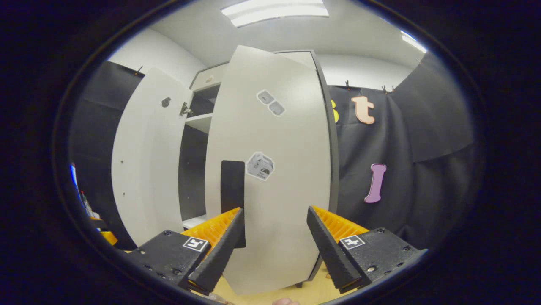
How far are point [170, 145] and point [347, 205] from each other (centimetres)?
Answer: ~99 centimetres
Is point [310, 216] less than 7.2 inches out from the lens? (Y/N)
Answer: Y
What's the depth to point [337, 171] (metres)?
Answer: Roughly 0.30 metres.
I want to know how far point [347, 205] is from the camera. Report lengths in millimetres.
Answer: 718 millimetres, roughly.
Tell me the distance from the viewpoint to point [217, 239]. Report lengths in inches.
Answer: Around 3 inches.
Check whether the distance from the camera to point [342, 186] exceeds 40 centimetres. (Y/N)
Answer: Y
